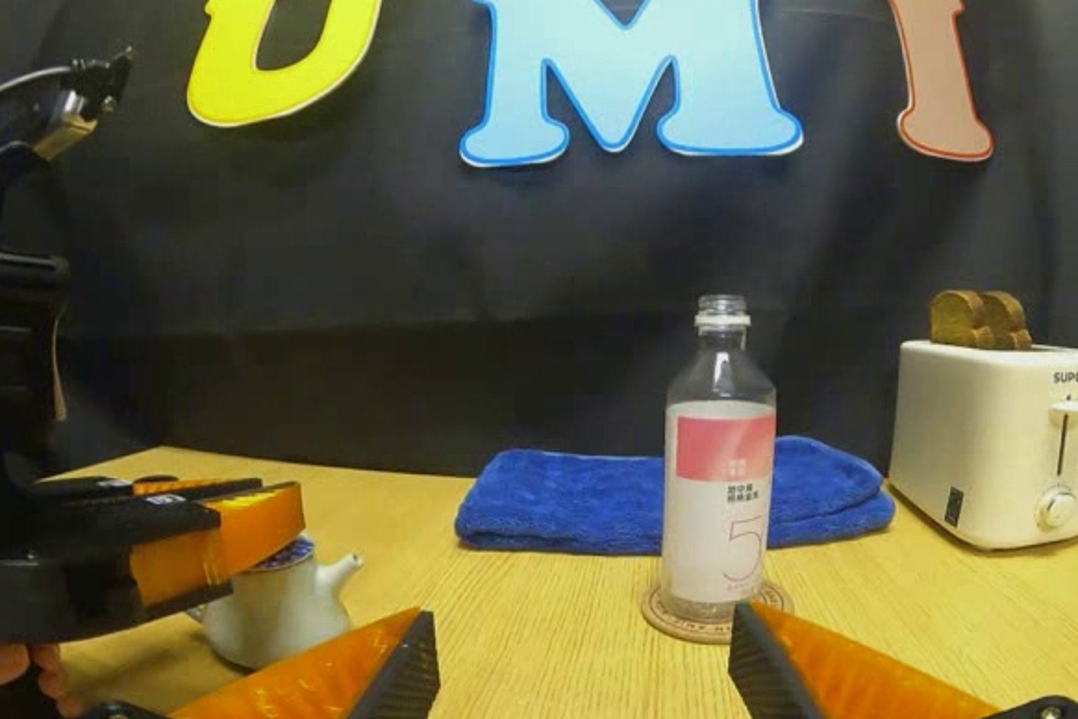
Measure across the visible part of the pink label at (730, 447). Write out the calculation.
Real span ≈ 4.8 cm
Opposite edges: (674, 450), (772, 446)
Apparent span = √((772 − 674)² + (450 − 446)²) = 98 px
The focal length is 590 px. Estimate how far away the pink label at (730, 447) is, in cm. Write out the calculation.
Depth = focal length × real span / apparent span = 590 × 4.8 / 98 = 28.9 cm
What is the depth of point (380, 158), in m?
0.553
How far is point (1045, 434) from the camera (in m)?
0.297
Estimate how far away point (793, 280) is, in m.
0.535
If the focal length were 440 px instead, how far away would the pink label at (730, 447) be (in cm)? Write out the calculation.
Depth = focal length × real span / apparent span = 440 × 4.8 / 98 = 21.6 cm
